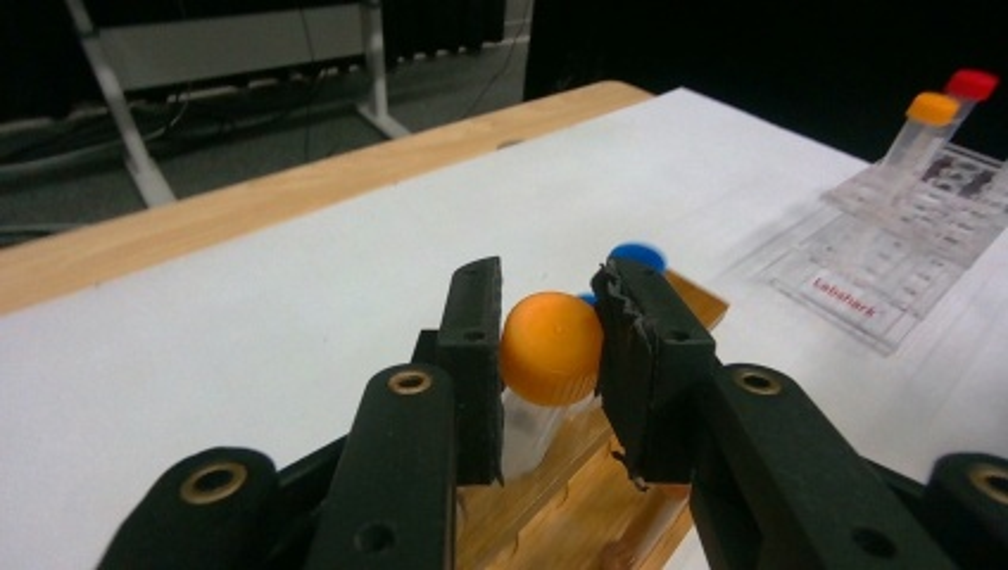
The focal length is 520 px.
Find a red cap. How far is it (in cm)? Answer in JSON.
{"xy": [971, 84], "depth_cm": 30.9}
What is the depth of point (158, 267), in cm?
30.6
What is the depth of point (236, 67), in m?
1.501
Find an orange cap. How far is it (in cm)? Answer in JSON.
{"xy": [550, 338], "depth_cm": 8.4}
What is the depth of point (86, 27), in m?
1.184
